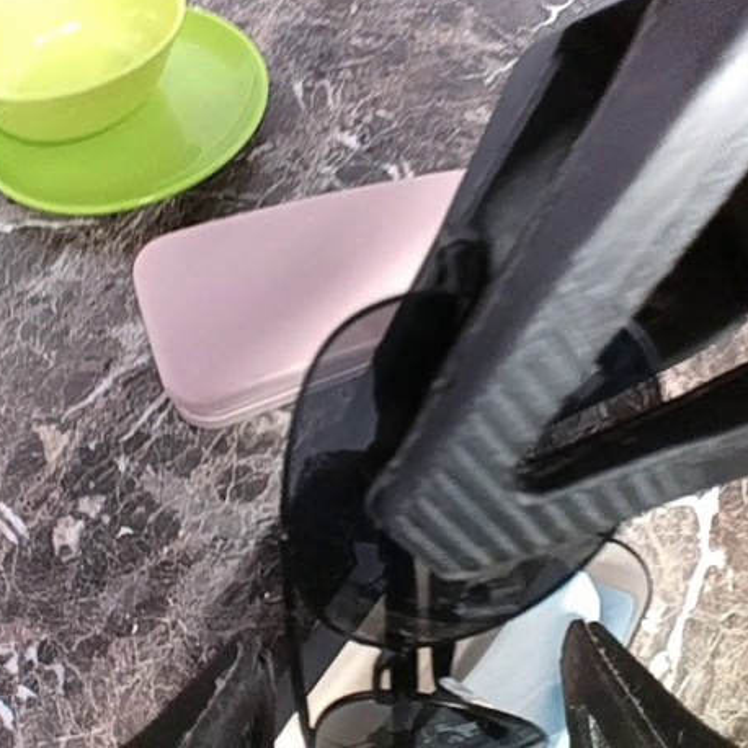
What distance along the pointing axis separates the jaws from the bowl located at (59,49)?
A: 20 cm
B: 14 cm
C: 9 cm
A: 20 cm
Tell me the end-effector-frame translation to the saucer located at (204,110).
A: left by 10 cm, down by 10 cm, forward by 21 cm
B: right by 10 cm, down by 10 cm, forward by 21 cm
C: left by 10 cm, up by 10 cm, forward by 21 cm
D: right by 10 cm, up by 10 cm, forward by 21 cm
C: left by 10 cm, up by 10 cm, forward by 21 cm
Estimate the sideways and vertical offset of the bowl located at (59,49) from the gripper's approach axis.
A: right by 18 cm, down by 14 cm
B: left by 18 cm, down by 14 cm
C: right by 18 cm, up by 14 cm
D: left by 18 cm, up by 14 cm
D: left by 18 cm, up by 14 cm
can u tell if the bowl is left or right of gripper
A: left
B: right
A: left
